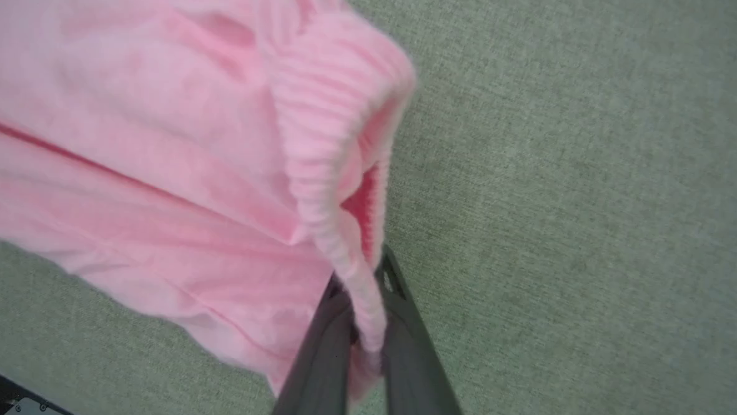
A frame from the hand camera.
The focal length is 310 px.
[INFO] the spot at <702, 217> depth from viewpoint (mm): 130
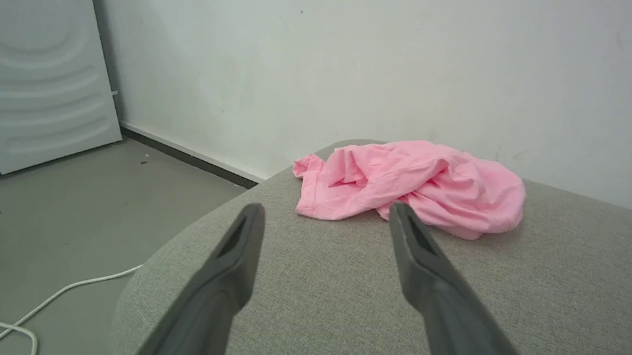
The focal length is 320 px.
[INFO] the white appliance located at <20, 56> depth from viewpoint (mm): 1042
